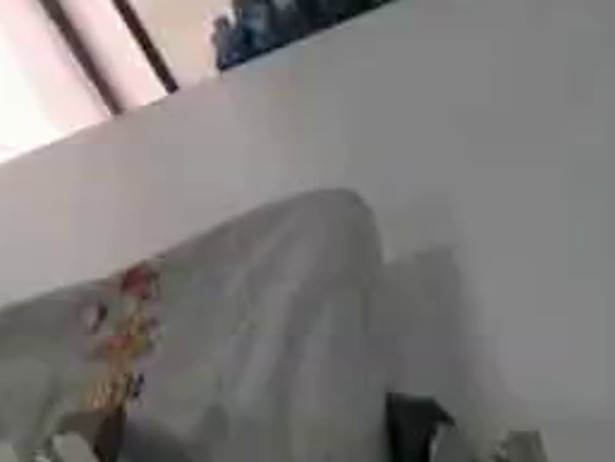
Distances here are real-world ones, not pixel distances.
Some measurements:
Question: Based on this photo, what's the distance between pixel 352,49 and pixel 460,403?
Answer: 10.9 inches

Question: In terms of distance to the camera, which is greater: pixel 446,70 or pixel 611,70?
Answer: pixel 446,70

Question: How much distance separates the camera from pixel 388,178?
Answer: 12.9 inches

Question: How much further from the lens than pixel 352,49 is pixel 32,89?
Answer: 74.7 inches

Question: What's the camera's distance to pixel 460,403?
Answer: 8.6 inches

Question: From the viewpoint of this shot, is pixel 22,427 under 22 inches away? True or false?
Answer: true

